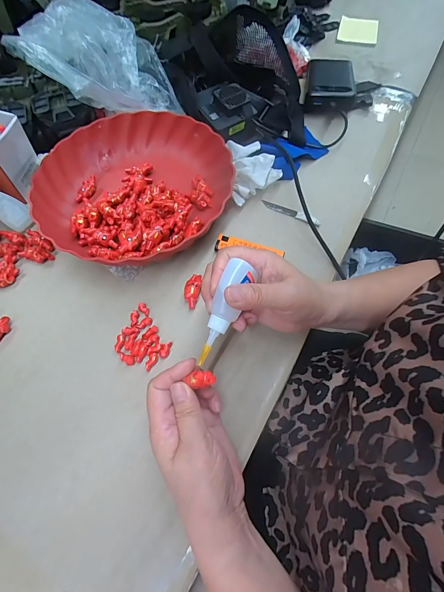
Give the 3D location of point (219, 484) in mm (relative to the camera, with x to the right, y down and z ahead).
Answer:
(-3, 131, 215)

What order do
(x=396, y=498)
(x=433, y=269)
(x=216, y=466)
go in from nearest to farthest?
(x=396, y=498) < (x=216, y=466) < (x=433, y=269)

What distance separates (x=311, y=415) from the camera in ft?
1.07

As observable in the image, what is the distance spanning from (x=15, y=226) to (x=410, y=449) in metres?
0.47

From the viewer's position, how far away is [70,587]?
0.23 meters

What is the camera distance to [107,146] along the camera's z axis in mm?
427

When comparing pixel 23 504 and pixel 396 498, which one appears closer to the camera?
pixel 396 498

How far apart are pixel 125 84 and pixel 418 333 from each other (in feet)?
1.48

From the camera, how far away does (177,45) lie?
1.519 feet

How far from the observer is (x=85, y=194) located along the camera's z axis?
1.304 feet

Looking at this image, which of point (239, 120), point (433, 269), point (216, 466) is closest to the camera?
point (216, 466)

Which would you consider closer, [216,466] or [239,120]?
[216,466]

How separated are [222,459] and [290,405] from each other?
187 mm

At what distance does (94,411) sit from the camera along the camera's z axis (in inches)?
11.33

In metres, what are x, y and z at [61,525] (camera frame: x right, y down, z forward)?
(-0.134, 0.190, 0.249)

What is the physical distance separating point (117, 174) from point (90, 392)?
0.984ft

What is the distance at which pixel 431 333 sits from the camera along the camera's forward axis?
214 mm

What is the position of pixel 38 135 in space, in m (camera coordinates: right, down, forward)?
(-0.279, -0.244, 0.431)

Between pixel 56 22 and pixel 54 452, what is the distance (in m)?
0.49

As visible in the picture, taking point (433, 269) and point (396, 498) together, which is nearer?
point (396, 498)

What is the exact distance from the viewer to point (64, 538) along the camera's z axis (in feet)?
0.81

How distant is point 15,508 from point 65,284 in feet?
0.71

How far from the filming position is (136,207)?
36.5 cm
